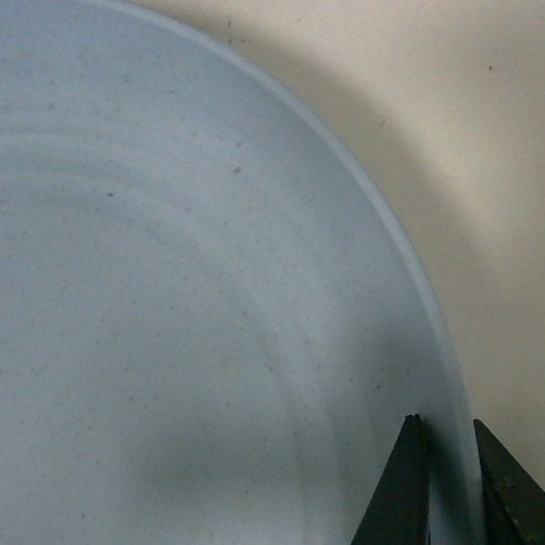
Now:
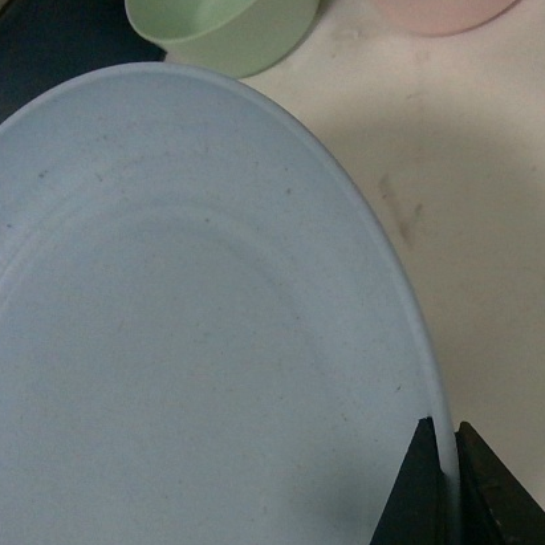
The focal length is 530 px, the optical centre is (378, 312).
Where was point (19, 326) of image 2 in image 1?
out of view
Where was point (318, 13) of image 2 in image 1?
out of view
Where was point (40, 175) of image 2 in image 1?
out of view
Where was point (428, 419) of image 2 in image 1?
on the gripper
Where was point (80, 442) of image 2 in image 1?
out of view
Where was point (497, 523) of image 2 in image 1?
on the gripper
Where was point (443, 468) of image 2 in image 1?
on the gripper
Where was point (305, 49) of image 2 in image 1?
out of view
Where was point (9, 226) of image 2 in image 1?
out of view
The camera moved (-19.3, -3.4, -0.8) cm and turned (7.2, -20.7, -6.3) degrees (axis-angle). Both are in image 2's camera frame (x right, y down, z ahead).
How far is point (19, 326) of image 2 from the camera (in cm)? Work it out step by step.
In image 1: out of view, so can't triangulate
Estimated depth ≈ 18.1 cm
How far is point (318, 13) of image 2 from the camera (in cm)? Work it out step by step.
In image 1: out of view, so can't triangulate
Estimated depth ≈ 30.6 cm
